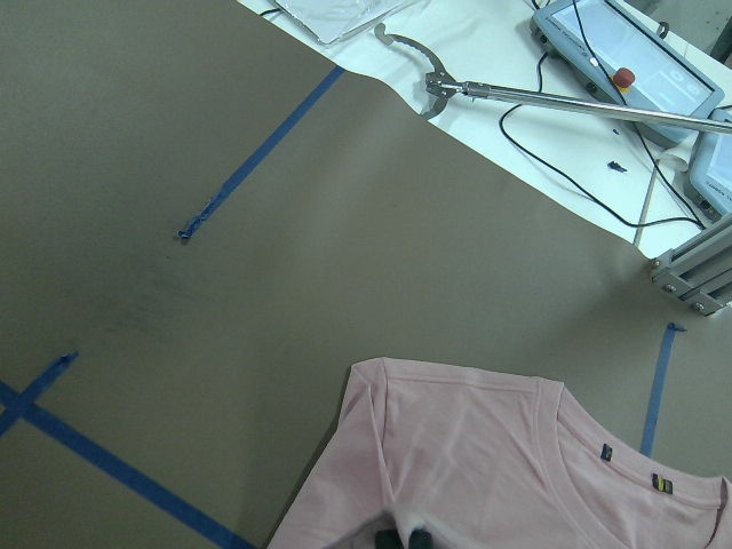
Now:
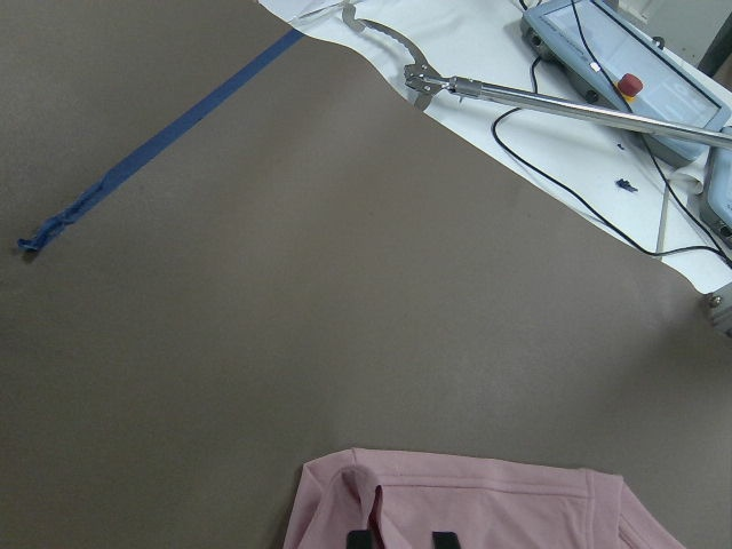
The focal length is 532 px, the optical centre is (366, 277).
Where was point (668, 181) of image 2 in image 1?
[656, 161]
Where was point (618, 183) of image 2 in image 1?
[609, 165]
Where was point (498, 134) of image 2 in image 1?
[504, 127]
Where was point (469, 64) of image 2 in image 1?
[483, 65]
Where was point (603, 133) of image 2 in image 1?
[600, 120]
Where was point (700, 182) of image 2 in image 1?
[685, 161]
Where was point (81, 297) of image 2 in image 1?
[216, 266]
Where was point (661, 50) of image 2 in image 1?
[663, 38]
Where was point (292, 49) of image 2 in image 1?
[336, 83]
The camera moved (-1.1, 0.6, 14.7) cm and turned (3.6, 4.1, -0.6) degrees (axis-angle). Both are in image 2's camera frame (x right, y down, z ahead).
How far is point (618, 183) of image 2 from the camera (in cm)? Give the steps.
Match in image 1: (609, 165)
Lens distortion: small
With the camera's turn undone = (609, 165) rotated by (-3.6, -4.1, 0.6) degrees = (563, 204)
Shift in x = 563 - 618 = -55 px
Pixels from centre = 563 - 366 = 197 px
Depth = (focal length × move right - pixels from centre × move ahead) / shift = (532 × (-1.1) - 197 × 14.7) / (-55) = (-585.2 - 2895.9) / (-55) = -3481.1 / (-55) = 63.3 cm
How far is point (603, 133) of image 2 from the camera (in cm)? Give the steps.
Match in image 1: (600, 120)
Lens distortion: small
With the camera's turn undone = (600, 120) rotated by (-3.6, -4.1, 0.6) degrees = (554, 162)
Shift in x = 554 - 603 = -49 px
Pixels from centre = 554 - 366 = 188 px
Depth = (focal length × move right - pixels from centre × move ahead) / shift = (532 × (-1.1) - 188 × 14.7) / (-49) = (-585.2 - 2763.6) / (-49) = -3348.8 / (-49) = 68.3 cm
